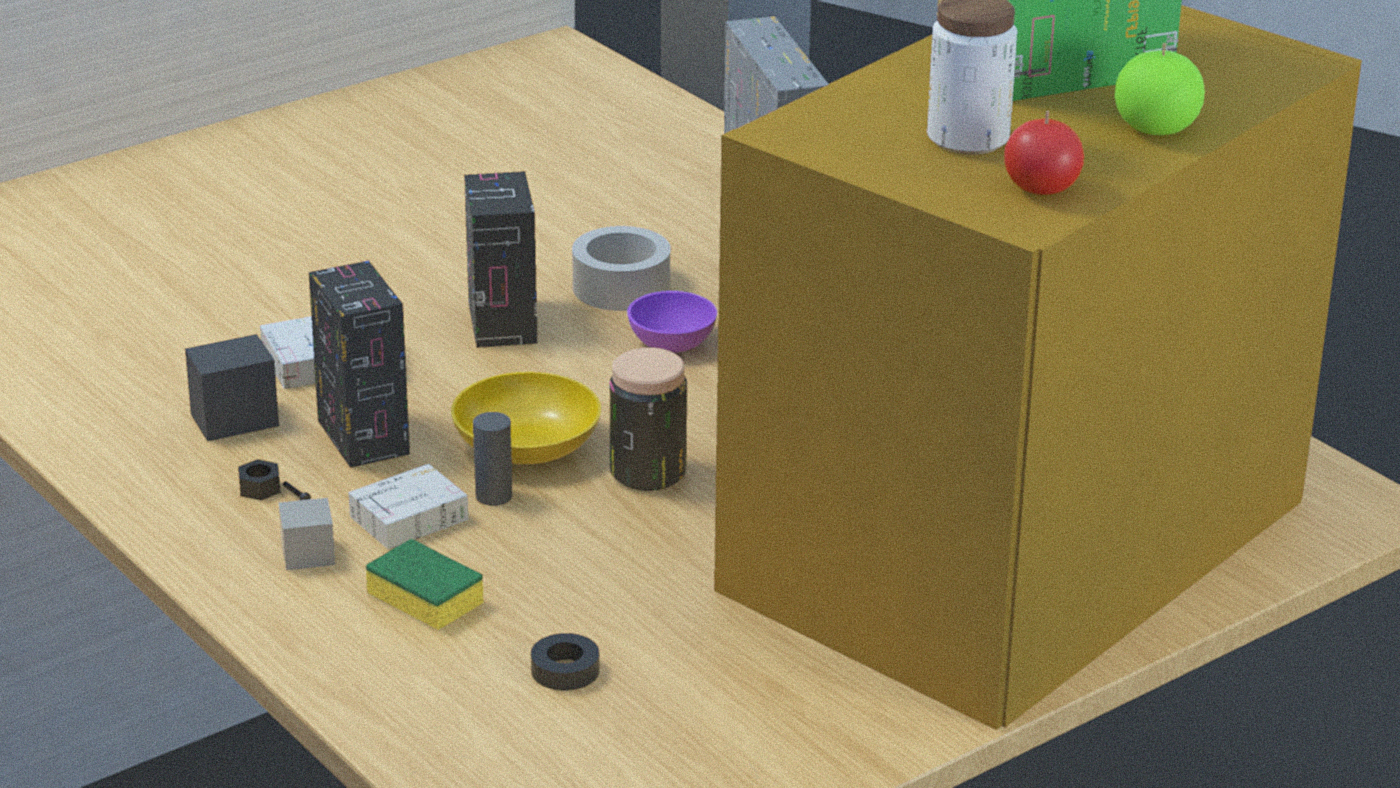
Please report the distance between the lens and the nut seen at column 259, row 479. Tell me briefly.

Somewhere near 275 centimeters.

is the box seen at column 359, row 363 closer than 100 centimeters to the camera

no

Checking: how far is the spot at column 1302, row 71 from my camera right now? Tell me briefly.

Somewhere near 253 centimeters.

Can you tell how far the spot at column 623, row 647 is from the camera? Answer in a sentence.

It's roughly 255 centimeters from the lens.

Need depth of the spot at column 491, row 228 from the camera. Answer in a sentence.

It's roughly 295 centimeters from the lens.

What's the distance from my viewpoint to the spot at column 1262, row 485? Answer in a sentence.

It's about 269 centimeters away.

